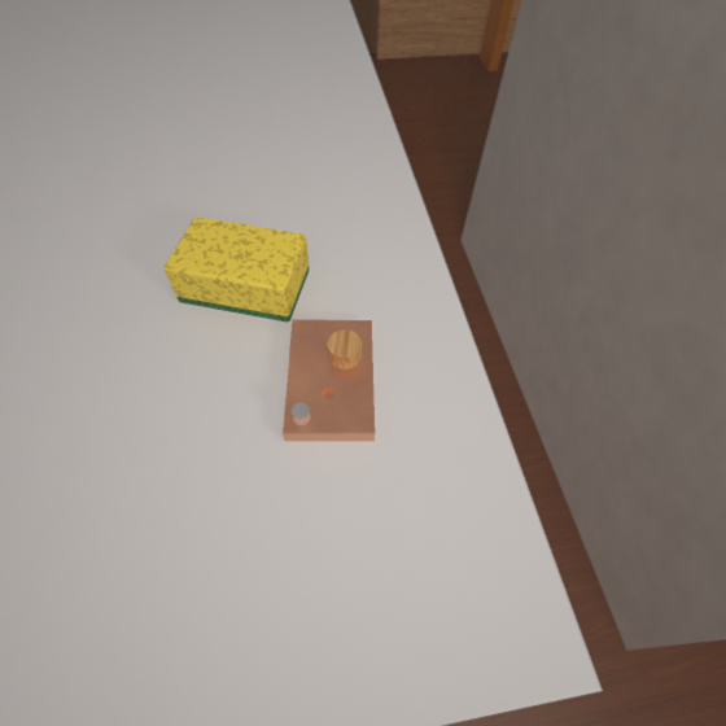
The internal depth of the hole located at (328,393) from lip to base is 6 mm.
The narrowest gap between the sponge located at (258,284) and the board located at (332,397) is 8 mm.
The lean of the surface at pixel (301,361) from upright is 90 deg.
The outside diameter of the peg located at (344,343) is 23 mm.
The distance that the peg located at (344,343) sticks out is 14 mm.
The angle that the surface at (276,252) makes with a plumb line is 90 deg.
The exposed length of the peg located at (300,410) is 9 mm.
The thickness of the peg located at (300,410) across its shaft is 11 mm.
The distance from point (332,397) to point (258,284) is 95 mm.
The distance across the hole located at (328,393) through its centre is 8 mm.
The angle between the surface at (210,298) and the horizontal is 89 deg.
